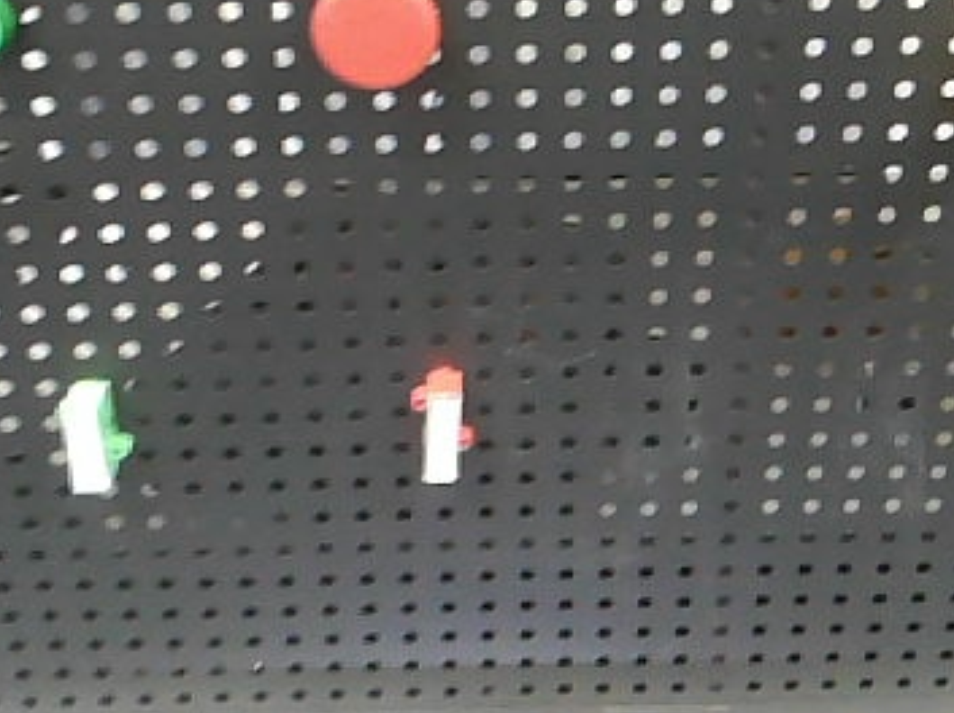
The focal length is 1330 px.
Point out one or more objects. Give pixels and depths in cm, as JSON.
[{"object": "black perforated pegboard", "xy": [255, 157], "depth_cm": 44.6}]
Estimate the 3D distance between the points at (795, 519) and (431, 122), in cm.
21.8
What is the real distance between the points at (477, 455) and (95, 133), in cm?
18.1
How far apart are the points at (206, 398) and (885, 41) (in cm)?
27.0
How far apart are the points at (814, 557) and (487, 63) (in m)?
0.245
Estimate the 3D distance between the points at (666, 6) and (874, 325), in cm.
14.6
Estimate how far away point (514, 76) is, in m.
0.437
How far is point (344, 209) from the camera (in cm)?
45.6
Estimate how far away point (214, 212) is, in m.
0.453
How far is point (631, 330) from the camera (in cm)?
48.2
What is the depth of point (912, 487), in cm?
51.8
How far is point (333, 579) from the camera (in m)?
0.527
